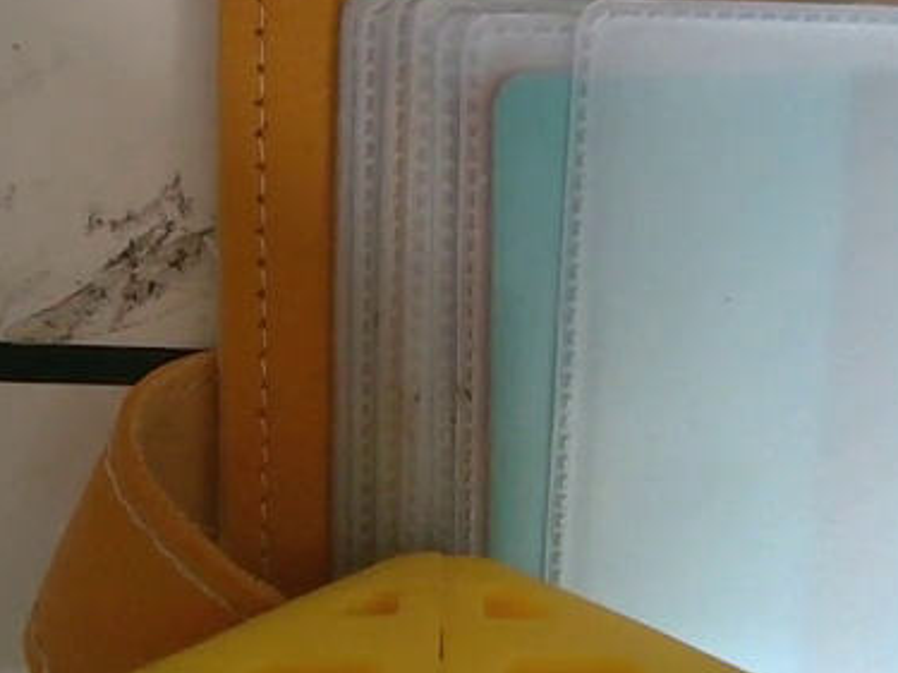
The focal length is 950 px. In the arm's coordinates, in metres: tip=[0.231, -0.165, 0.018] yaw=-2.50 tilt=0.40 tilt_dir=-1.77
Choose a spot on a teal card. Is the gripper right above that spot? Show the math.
Teal card: pixel (525, 324)
Going straight down, the gripper lands at: (413, 552)
Error right in the image ≈ 0.007 m
Error up in the image ≈ 0.028 m
Image right, in the arm's axes = (cos(yaw), sin(yaw)) = (cos(-2.50), sin(-2.50)) = (-0.801, -0.598)
Image up, in the arm's axes = (-sin(yaw), cos(yaw)) = (0.598, -0.801)
Move = error right · image right + error up · image up = 0.007 · (-0.801, -0.598) + 0.028 · (0.598, -0.801) = (0.011, -0.027) m
Goal = tip + move = (0.231, -0.165) + (0.011, -0.027) = (0.242, -0.192) m
Length of the move = √(0.011² + (-0.027)²) = 0.029 m
Lined up (within 0.02 m)? 0.029 ≥ 0.02, so no
